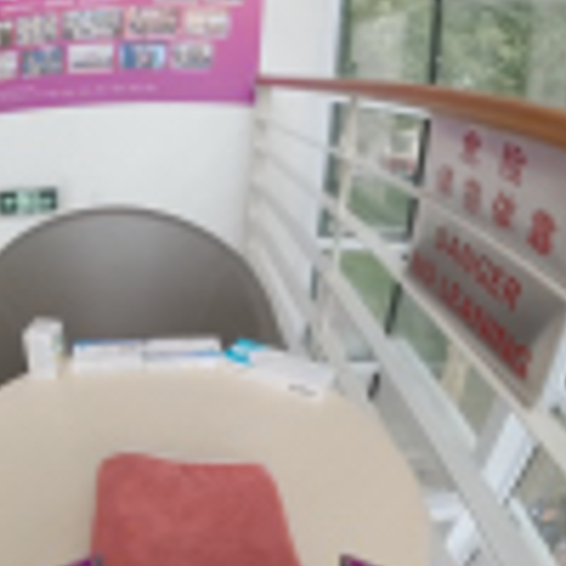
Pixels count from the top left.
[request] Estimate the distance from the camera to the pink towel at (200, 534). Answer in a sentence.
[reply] From the lens, the pink towel at (200, 534) is about 1.3 ft away.
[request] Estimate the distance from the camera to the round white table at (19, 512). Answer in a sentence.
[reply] From the lens, the round white table at (19, 512) is about 1.4 ft away.
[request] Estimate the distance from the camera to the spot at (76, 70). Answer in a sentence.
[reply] From the lens, the spot at (76, 70) is about 6.8 ft away.
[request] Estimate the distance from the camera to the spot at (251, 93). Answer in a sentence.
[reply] From the lens, the spot at (251, 93) is about 7.5 ft away.
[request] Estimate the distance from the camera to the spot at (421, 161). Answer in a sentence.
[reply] From the lens, the spot at (421, 161) is about 8.6 ft away.
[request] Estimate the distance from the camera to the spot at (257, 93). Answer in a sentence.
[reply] From the lens, the spot at (257, 93) is about 7.4 ft away.
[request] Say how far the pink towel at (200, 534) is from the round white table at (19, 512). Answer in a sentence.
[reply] The actual distance between the pink towel at (200, 534) and the round white table at (19, 512) is close to 0.7 ft.
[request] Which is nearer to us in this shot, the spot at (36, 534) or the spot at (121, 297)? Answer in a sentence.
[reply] Out of the spot at (36, 534) and the spot at (121, 297), closest to the camera is the spot at (36, 534).
